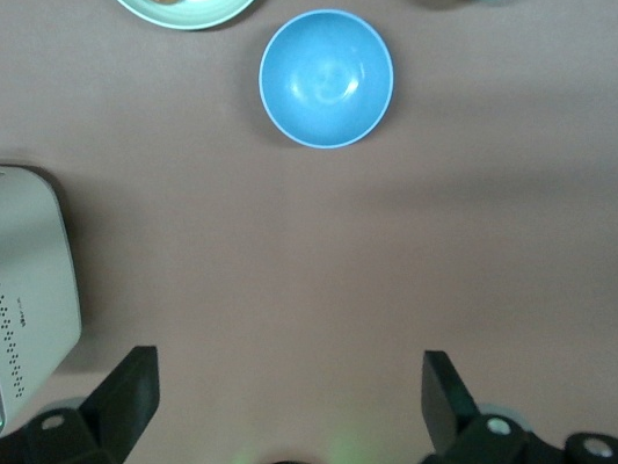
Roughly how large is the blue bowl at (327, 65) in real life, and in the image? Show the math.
Actual size ~ 13.5 cm
Edge pixels: (325, 9), (325, 147)
Apparent size = 147 - 9 = 138 px
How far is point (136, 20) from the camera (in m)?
0.481
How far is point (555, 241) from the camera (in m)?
0.564
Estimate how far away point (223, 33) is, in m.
0.488
